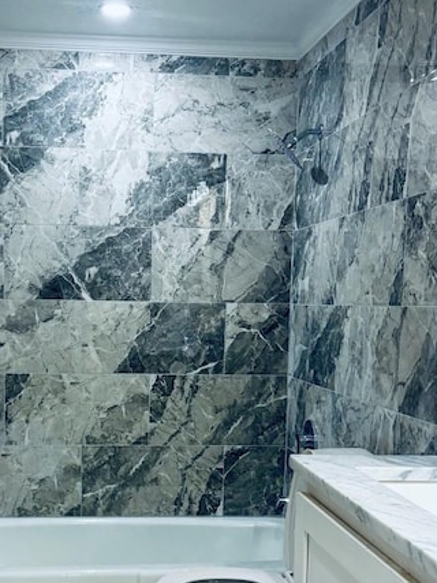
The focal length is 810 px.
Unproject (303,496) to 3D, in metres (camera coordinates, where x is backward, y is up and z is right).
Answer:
(-1.83, -0.47, 0.19)

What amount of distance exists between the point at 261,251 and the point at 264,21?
972 mm

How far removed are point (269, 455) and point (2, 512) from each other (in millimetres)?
1275

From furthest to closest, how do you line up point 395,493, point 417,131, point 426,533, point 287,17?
point 287,17 → point 417,131 → point 395,493 → point 426,533

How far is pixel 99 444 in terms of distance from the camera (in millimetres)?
3624

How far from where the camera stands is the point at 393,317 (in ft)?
8.69

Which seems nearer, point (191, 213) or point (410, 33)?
point (410, 33)

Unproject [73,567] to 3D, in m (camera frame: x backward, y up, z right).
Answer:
(-2.92, -1.04, -0.54)

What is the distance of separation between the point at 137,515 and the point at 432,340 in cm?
183

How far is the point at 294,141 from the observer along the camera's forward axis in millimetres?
3770

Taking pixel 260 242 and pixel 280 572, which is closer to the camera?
pixel 280 572

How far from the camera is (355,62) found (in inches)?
122

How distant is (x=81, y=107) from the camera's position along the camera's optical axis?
3643mm

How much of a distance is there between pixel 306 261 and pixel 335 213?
40cm

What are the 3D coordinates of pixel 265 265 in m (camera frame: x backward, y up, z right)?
(-3.80, 0.11, 0.21)

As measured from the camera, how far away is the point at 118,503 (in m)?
3.64

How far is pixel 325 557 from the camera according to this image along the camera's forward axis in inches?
65.5

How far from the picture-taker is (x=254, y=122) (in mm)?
3797

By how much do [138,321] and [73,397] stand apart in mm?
459

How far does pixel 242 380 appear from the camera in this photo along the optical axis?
3771 mm

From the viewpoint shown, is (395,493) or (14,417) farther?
(14,417)

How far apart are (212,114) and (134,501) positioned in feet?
5.92

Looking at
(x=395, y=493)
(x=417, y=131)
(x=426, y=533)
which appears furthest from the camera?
(x=417, y=131)
